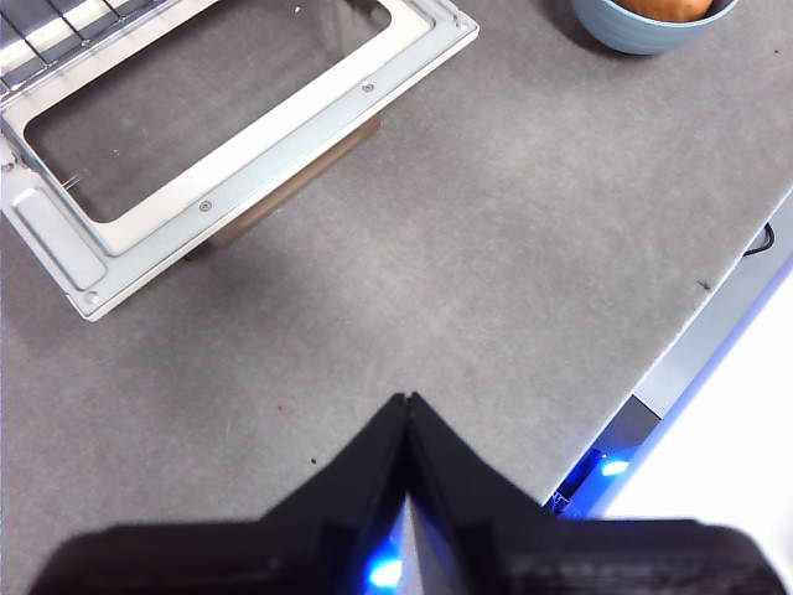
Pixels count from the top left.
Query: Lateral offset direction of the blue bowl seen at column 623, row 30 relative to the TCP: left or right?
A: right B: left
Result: A: right
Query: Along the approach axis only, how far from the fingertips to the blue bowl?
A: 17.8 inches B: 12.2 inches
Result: B: 12.2 inches
